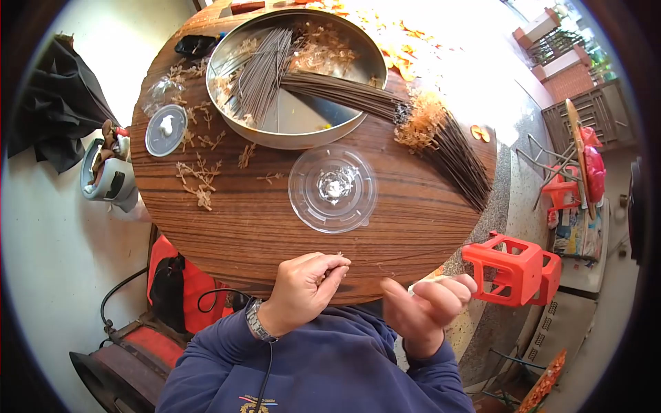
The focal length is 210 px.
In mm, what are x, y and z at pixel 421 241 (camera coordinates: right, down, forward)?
(176, 54, 351)

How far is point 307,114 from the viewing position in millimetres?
322

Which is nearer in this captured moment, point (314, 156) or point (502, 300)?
point (314, 156)

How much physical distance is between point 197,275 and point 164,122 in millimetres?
434

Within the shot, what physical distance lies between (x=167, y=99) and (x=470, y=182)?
633 mm

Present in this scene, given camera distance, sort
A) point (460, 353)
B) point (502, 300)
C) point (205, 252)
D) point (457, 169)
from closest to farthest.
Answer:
point (205, 252) < point (457, 169) < point (502, 300) < point (460, 353)

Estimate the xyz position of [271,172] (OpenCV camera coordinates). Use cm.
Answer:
(-8.1, -6.0, 31.4)

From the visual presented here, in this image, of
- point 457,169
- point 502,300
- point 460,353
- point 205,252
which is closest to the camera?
point 205,252

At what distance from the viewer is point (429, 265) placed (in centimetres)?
35.4

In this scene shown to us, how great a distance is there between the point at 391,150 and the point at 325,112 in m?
0.13

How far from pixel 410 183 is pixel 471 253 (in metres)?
1.02

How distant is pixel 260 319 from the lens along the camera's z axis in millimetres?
266

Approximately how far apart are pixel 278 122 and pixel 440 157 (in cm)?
29.8

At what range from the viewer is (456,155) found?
1.102ft

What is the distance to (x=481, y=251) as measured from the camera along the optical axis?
96.1 cm

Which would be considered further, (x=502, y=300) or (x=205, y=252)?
(x=502, y=300)

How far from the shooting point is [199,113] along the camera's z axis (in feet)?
0.97

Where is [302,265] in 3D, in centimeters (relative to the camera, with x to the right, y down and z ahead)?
(-2.7, 6.8, 25.9)

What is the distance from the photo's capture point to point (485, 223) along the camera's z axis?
112.2cm

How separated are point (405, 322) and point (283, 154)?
28.0cm

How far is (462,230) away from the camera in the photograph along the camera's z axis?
0.36 meters

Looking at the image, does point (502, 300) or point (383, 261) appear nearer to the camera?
point (383, 261)

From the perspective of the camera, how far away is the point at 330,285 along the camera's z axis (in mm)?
272
